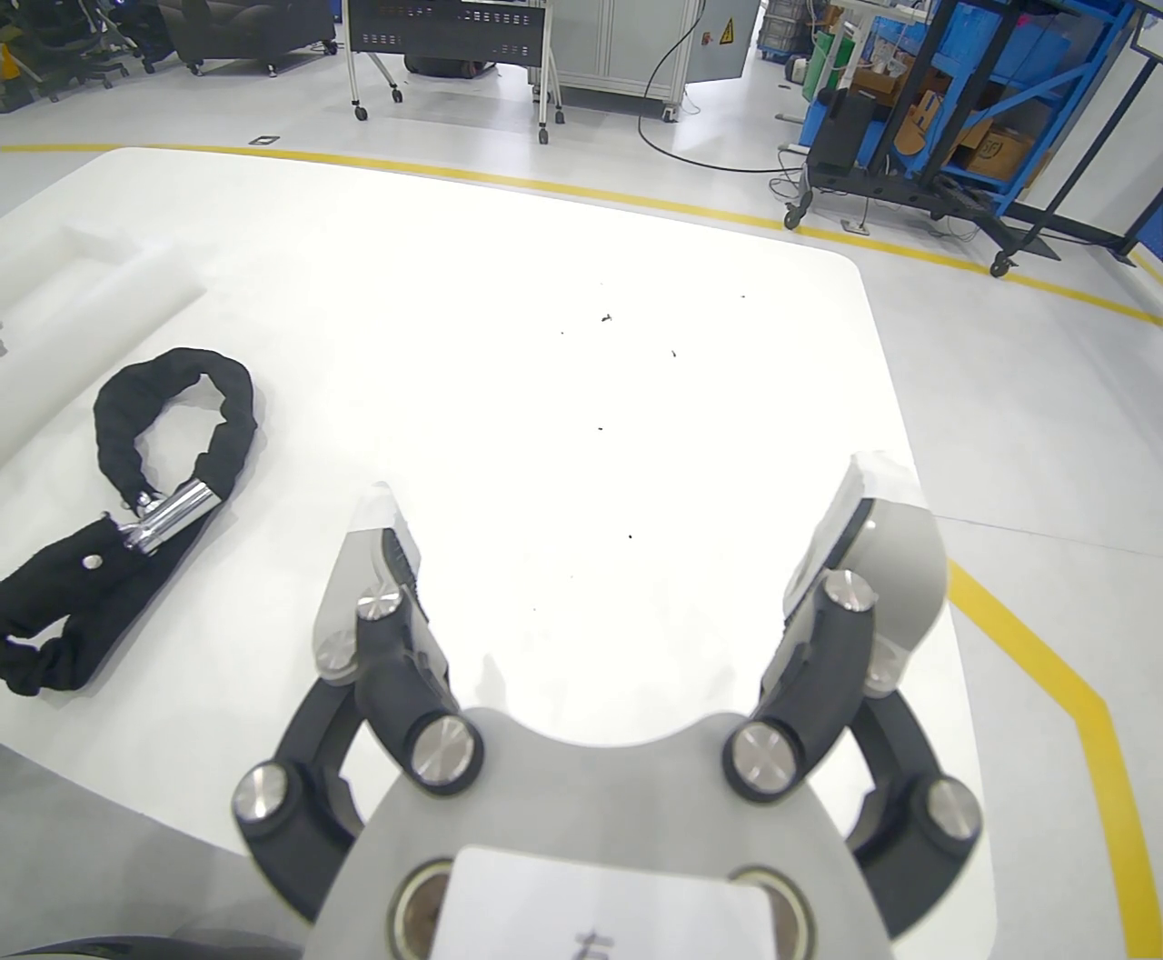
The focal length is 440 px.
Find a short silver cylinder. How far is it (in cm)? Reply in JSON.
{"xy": [192, 501], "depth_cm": 23.4}
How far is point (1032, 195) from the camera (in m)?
2.08
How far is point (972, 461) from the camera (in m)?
1.16
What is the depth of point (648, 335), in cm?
38.3
